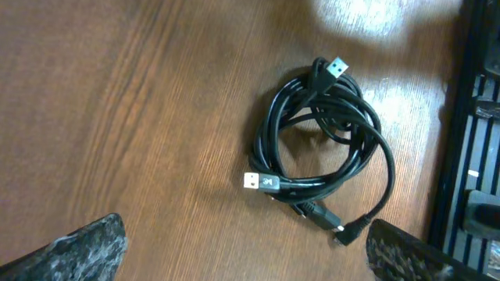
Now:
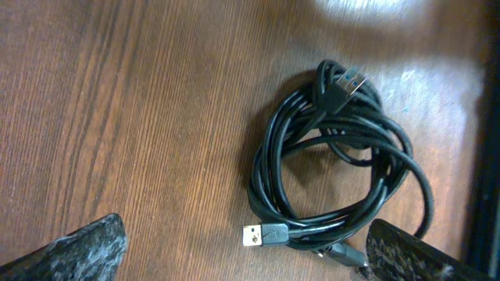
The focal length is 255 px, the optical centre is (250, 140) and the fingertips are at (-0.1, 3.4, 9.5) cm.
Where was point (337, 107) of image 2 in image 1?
[325, 87]
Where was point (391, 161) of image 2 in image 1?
[365, 138]
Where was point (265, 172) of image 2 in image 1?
[264, 138]
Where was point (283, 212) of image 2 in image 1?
[276, 172]
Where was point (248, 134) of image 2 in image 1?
[254, 111]
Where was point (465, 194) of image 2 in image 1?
[428, 184]
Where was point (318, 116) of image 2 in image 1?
[310, 95]
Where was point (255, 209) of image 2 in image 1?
[254, 166]
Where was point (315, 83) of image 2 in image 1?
[310, 72]
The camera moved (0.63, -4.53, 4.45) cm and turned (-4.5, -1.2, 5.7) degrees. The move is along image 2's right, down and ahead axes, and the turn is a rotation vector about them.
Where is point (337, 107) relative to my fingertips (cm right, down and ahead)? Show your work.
In image 1: (325, 87)
Lens distortion: small
Without the rotation = (325, 87) rotated by (4.5, 1.2, -5.7) degrees = (326, 58)
Shift in y = 58 − 107 = -49 px
Pixels from centre = 58 − 140 = -82 px
Depth = (focal length × move down − pixels from centre × move ahead) ÷ shift = (255 × (-4.53) − (-82) × 4.45) ÷ (-49) = (-1155.15 − (-364.9)) ÷ (-49) = -790.25 ÷ (-49) = 16.1 cm
Right of the camera = (x − centre x) × depth ÷ focal length = (337 − 250) × 16.1 ÷ 255 = 5.5 cm
Down from the camera = (y − centre y) × depth ÷ focal length = (107 − 140) × 16.1 ÷ 255 = -2.1 cm
Offset = (right, down, depth) − fingertips = (5.5, -2.1, 16.1) − (-0.1, 3.4, 9.5) = (5.6, -5.5, 6.6) cm
Between the fingers? no
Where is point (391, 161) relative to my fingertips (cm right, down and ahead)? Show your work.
In image 1: (365, 138)
Lens distortion: small
Without the rotation = (365, 138) rotated by (4.5, 1.2, -5.7) degrees = (370, 106)
Shift in y = 106 − 161 = -55 px
Pixels from centre = 106 − 140 = -34 px
Depth = (focal length × move down − pixels from centre × move ahead) ÷ shift = (255 × (-4.53) − (-34) × 4.45) ÷ (-55) = (-1155.15 − (-151.3)) ÷ (-55) = -1003.85 ÷ (-55) = 18.3 cm
Right of the camera = (x − centre x) × depth ÷ focal length = (391 − 250) × 18.3 ÷ 255 = 10.1 cm
Down from the camera = (y − centre y) × depth ÷ focal length = (161 − 140) × 18.3 ÷ 255 = 1.5 cm
Offset = (right, down, depth) − fingertips = (10.1, 1.5, 18.3) − (-0.1, 3.4, 9.5) = (10.2, -1.9, 8.8) cm
Between the fingers? no
